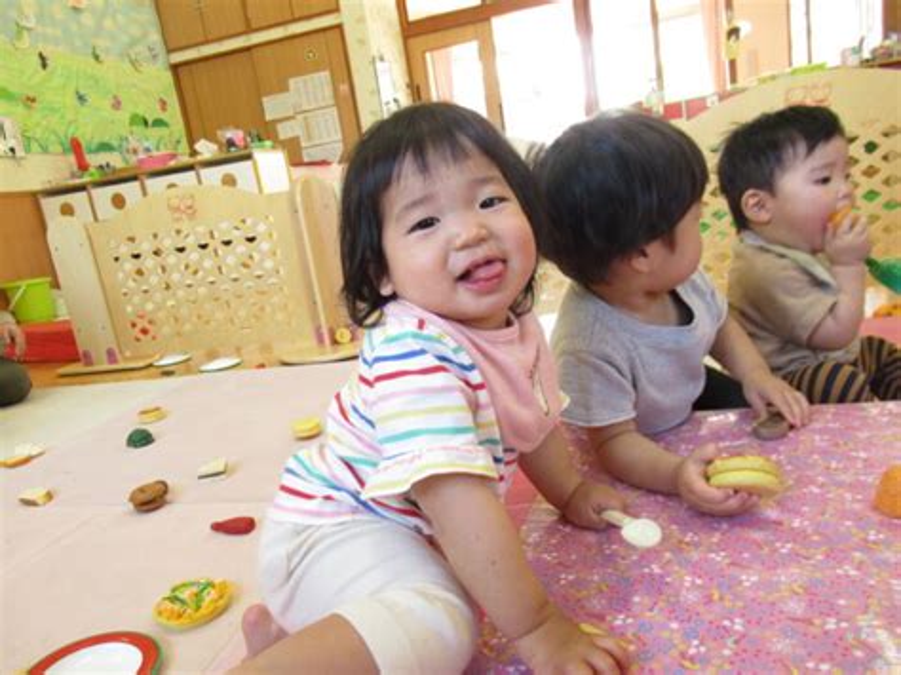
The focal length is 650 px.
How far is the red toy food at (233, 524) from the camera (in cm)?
74.2
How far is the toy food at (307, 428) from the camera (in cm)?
98.8
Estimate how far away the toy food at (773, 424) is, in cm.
70.1
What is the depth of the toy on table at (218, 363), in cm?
161.1
